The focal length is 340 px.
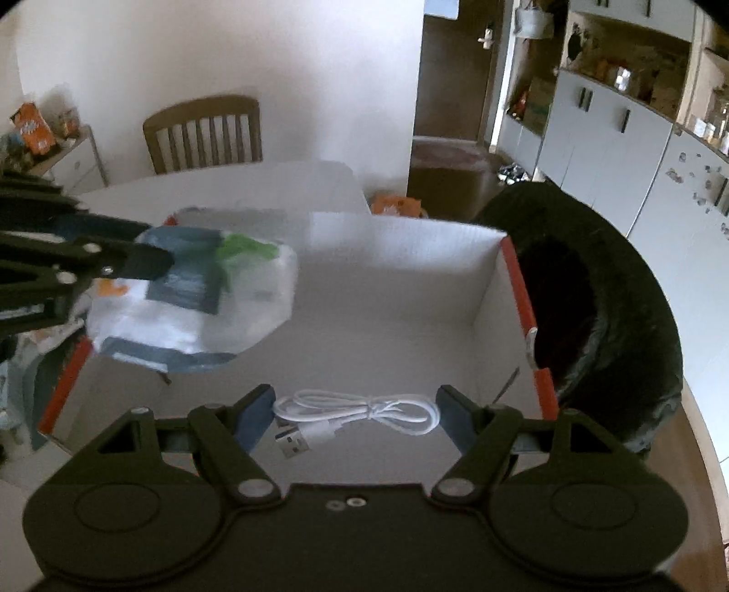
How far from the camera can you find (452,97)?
242.0 centimetres

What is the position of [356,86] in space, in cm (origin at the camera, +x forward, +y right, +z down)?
(101.1, -0.3, -79.4)

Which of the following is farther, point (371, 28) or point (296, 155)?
point (296, 155)

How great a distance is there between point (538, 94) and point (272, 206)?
8.022 feet

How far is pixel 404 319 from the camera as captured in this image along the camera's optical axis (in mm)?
317

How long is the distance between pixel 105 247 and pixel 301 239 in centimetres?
17.0

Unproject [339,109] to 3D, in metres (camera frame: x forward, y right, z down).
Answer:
(1.070, -0.064, -0.729)

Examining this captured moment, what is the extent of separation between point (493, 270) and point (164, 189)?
55.6cm

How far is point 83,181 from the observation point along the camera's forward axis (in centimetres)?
91.9

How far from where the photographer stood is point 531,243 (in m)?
0.462

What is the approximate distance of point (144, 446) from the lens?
6.1 cm

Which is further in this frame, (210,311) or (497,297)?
(497,297)

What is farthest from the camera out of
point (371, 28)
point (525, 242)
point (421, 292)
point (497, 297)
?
point (371, 28)

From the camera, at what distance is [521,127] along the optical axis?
216.3 centimetres

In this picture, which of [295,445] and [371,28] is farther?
[371,28]

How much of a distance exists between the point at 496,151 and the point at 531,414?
3095 millimetres

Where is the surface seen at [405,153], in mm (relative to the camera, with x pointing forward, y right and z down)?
(1234, 190, -627)

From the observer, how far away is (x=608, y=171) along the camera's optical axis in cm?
139.0

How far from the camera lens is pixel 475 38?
199.2 centimetres

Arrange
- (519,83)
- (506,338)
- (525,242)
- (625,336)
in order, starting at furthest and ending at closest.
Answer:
(519,83) → (525,242) → (625,336) → (506,338)

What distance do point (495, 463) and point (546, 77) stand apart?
9.242 ft

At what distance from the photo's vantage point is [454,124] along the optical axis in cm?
261.3

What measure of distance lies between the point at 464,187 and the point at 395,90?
127.5 cm
